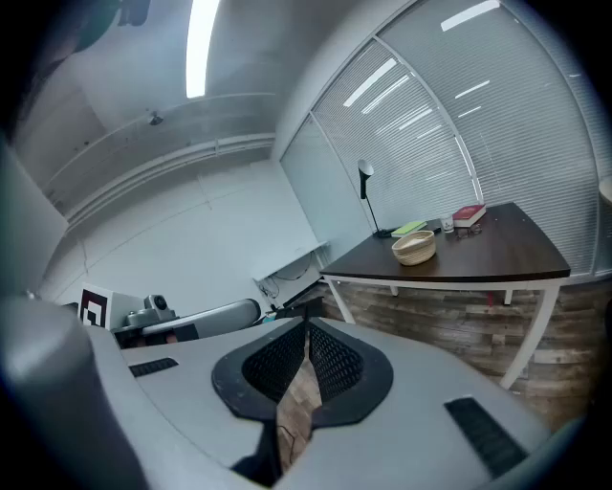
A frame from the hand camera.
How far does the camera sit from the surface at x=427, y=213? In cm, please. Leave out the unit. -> 100.3
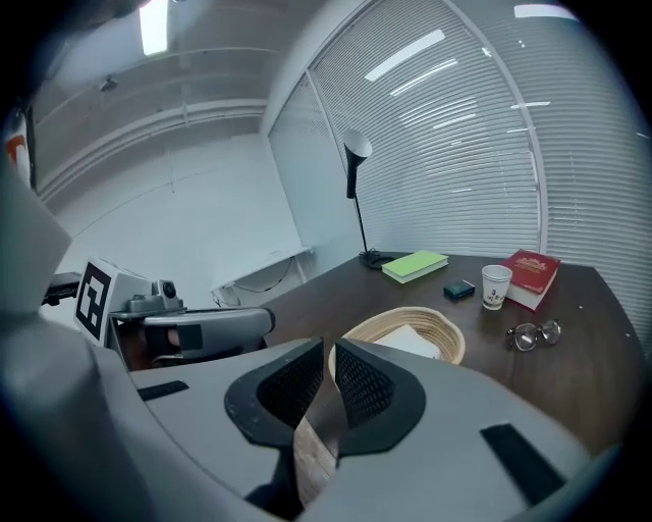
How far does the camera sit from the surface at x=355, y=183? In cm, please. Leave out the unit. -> 71.1
